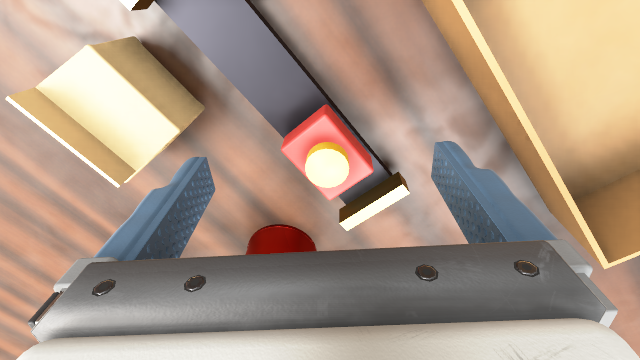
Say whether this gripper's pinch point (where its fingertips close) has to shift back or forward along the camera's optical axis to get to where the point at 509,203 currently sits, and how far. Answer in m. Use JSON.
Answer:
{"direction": "back", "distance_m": 0.055}

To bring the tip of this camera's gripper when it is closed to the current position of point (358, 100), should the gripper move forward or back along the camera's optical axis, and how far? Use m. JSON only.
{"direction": "forward", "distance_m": 0.033}

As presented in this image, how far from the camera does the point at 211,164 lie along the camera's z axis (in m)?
0.224

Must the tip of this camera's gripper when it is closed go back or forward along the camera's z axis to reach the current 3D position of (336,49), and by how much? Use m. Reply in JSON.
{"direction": "forward", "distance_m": 0.019}

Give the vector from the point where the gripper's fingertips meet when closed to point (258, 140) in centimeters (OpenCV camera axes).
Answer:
(-4.0, -1.9, 5.0)

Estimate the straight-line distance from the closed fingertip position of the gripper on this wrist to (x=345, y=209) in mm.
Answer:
64

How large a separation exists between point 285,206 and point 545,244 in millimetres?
182

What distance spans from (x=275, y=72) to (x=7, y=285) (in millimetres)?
328

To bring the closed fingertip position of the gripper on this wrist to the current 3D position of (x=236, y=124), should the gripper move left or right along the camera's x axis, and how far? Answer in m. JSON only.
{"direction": "left", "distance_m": 0.054}

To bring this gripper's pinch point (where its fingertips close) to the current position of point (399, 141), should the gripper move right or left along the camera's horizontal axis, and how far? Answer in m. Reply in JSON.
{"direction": "right", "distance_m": 0.051}

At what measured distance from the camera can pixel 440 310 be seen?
6.1cm

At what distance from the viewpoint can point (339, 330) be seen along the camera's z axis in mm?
59

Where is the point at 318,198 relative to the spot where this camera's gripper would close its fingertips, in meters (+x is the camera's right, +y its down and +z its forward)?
(-0.001, 0.020, 0.070)

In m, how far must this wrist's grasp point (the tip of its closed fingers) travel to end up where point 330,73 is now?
0.061

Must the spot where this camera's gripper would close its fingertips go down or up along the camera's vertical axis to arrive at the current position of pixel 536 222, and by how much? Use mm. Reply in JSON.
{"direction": "down", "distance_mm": 20}

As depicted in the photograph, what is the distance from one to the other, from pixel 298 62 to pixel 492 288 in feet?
0.503

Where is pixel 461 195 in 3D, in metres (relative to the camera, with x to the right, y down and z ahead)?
(0.054, 0.006, 0.125)

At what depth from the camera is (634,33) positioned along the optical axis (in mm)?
168

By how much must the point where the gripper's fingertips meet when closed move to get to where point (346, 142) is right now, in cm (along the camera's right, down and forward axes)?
(1.4, -1.4, 1.5)

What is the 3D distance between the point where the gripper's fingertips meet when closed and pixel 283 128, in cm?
4.7
